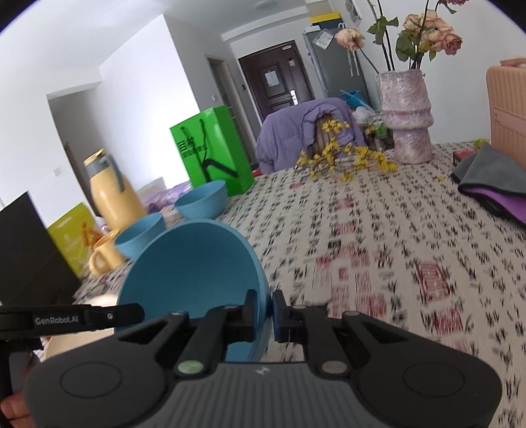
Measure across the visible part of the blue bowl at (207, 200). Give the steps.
Physical span: about 12.6 cm
Edge pixels: (179, 212), (227, 194)
Span in the image = sqrt((227 - 179)^2 + (212 - 194)^2) = 51 px
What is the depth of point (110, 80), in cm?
245.0
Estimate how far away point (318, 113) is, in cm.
110.4
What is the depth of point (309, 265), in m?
0.34
